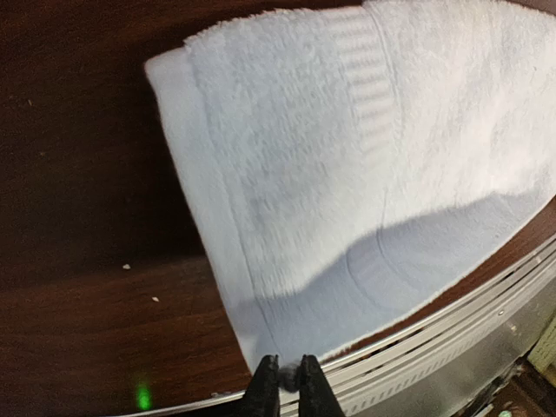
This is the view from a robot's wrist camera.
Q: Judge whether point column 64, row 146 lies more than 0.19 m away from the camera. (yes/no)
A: No
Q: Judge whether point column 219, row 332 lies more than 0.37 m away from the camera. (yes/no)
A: No
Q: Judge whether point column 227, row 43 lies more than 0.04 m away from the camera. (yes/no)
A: Yes
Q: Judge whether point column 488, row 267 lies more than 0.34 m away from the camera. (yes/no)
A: No
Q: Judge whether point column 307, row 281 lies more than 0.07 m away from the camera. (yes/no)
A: Yes
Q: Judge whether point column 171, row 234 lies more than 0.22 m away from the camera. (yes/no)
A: No
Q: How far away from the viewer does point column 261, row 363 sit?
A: Around 0.084 m.
